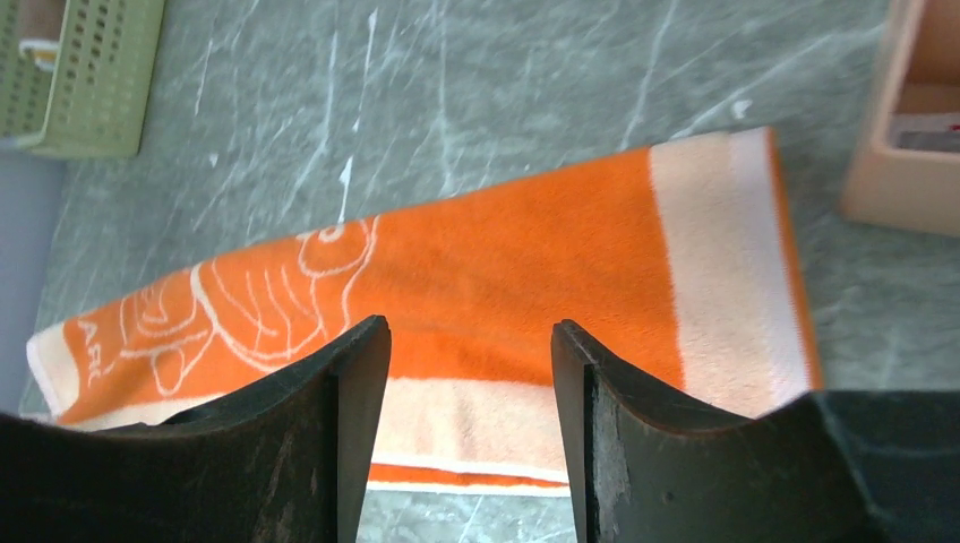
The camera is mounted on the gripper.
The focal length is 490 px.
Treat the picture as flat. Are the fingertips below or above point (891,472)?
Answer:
above
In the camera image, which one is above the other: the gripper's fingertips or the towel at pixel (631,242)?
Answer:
the towel at pixel (631,242)
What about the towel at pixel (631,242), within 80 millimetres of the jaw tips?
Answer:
nope
